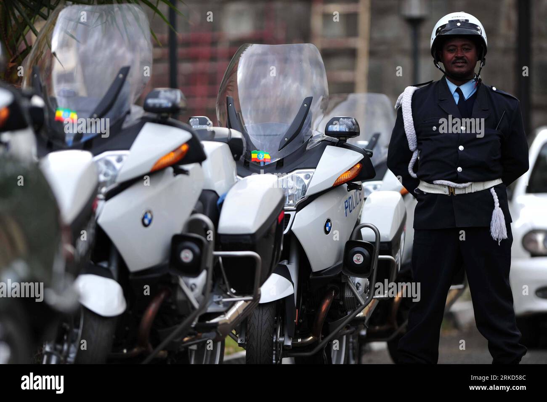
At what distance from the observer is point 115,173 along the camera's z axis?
4.25 meters

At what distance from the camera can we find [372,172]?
220 inches

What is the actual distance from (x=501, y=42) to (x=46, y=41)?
16554 millimetres

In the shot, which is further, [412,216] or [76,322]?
[412,216]

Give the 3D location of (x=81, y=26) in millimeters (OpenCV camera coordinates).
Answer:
(-883, -802, 4676)

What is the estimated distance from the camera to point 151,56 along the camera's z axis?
15.8ft

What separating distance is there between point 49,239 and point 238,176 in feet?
8.04

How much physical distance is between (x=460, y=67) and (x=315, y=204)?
1.04 m

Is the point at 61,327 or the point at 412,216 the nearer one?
the point at 61,327

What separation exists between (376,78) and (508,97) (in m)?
15.3

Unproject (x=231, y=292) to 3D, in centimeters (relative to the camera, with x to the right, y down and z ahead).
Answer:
(-20, 44, 488)

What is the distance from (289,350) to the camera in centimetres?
536

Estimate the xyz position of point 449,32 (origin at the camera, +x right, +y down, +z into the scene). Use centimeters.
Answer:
(89, -85, 514)

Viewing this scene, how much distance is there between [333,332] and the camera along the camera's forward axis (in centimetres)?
547

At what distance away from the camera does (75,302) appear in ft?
11.3

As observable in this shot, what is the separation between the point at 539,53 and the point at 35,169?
60.6 ft

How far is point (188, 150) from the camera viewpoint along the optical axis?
4305mm

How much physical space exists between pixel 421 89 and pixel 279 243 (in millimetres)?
1135

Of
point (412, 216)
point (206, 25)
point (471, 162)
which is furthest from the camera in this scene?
point (206, 25)

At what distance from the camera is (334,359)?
6.25 meters

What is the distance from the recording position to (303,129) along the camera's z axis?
574 cm
